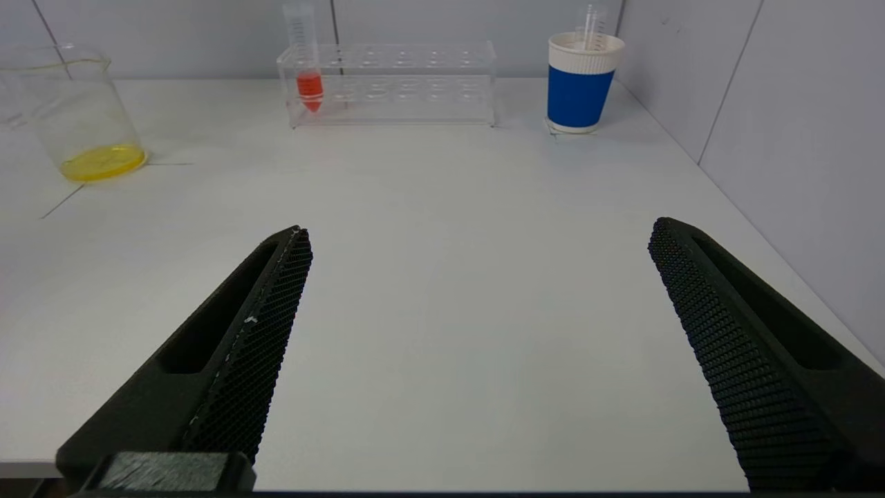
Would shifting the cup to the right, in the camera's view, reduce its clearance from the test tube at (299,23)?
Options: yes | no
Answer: no
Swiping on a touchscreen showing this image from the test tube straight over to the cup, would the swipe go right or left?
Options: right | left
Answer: right
